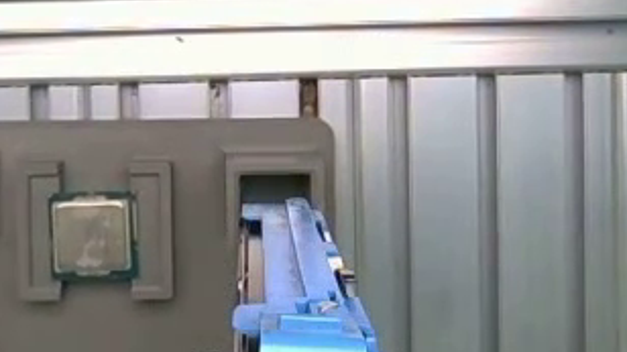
If the robot picked up the processor chip and carried it over to the grey holder @ (x=178, y=161), would it move up or down in the image?
A: up
B: down
Answer:
A
is the processor chip narrow enough for a gripper opening of 0.9 in?
A: No
B: Yes
Answer:
A
Considering only horizontal position, should the processor chip be moved right or left to be centred in the frame?
A: left
B: right
Answer:
B
Camera stays still; the grey holder @ (x=178, y=161) moves. Right or left to be horizontally centred?
A: right
B: left
Answer:
A
